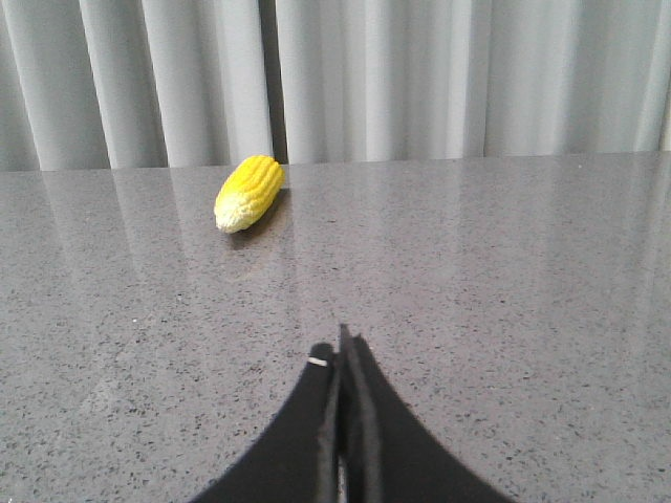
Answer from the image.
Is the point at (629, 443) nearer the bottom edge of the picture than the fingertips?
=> Yes.
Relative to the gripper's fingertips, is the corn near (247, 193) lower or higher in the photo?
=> The corn near (247, 193) is higher in the photo.
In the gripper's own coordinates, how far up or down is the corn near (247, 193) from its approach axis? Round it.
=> Move 0.06 metres down.
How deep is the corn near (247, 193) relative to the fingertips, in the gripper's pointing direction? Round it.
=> 0.36 metres or so.
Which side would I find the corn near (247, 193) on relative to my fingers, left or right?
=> Left, that's it.
